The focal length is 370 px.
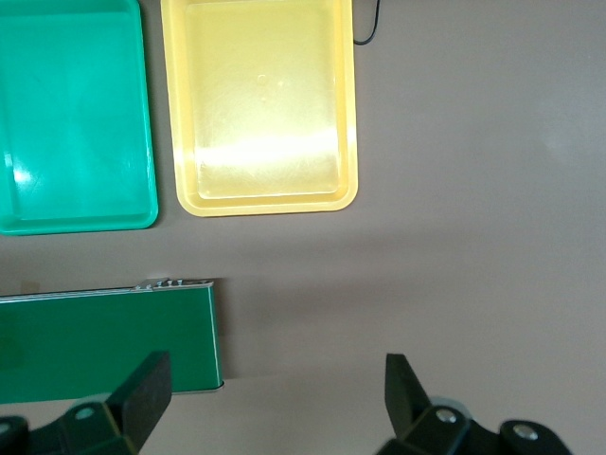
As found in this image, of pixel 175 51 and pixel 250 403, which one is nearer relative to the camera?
pixel 175 51

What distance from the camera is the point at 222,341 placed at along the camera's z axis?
585mm

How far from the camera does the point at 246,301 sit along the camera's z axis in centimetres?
57.9

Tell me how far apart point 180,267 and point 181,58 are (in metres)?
0.31

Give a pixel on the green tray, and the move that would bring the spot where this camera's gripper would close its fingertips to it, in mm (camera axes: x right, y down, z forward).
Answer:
[76,114], offset (-333, -232, 381)

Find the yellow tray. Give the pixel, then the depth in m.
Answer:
(260, 104), 0.545 m

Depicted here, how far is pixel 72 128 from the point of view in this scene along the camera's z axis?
547mm

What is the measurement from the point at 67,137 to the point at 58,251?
0.578 ft

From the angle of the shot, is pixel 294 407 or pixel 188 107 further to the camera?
pixel 294 407

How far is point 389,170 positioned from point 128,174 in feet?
1.31

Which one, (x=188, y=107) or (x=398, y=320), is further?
(x=398, y=320)

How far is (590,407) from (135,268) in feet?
2.55

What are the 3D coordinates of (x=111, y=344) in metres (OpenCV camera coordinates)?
(-0.274, 0.163, 0.513)

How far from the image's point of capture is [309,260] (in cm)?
57.3

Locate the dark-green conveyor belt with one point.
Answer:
[104,341]

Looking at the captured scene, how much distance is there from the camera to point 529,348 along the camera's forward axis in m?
0.59

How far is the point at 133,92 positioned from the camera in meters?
0.54

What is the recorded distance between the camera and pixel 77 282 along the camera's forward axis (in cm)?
57.3

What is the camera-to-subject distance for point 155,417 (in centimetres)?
13.5

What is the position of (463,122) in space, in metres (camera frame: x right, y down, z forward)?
(0.240, -0.161, 0.552)
